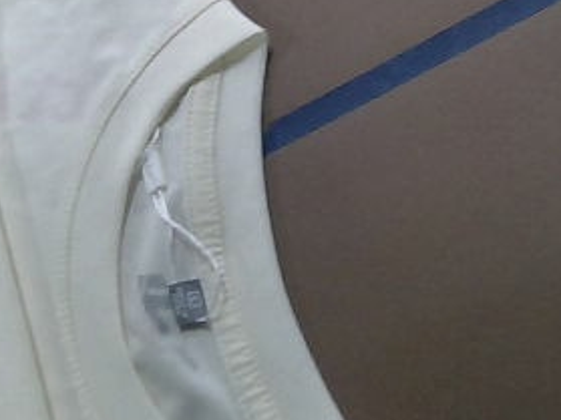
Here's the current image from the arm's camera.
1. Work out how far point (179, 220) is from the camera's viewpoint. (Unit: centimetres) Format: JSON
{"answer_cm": 32.3}
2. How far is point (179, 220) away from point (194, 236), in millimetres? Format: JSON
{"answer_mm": 8}
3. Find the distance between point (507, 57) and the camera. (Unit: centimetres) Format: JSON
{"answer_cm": 29.7}
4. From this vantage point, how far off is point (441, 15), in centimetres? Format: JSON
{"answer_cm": 30.7}
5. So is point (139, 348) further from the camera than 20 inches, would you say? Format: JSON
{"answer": false}
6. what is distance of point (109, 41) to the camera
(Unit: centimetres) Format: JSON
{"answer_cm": 34.8}
